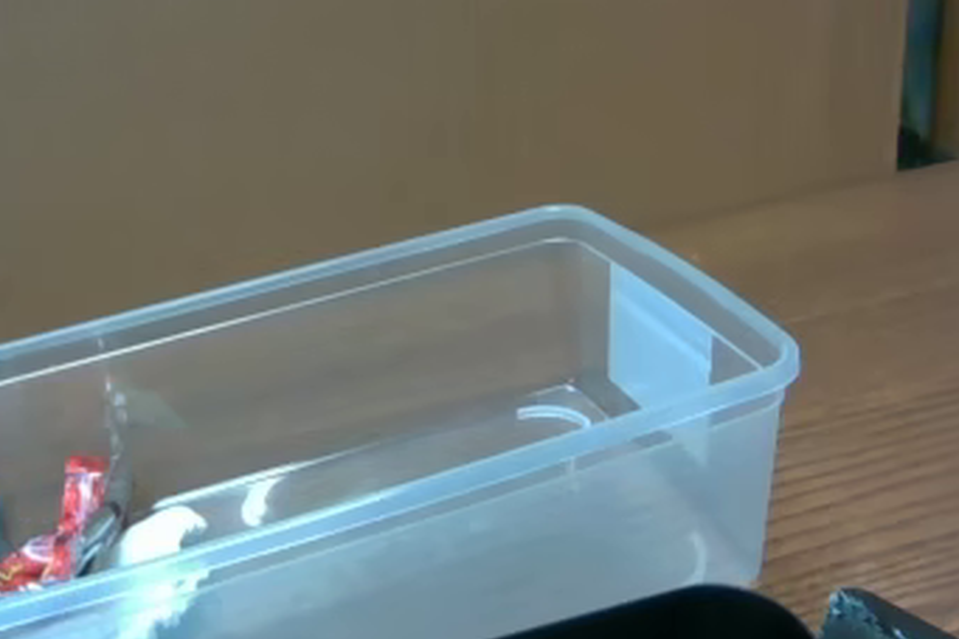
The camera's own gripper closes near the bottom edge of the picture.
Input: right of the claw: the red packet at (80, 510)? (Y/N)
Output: N
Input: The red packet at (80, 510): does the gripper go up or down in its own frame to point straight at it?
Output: Down.
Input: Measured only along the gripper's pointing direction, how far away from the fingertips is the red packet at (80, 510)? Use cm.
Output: 24.0 cm.
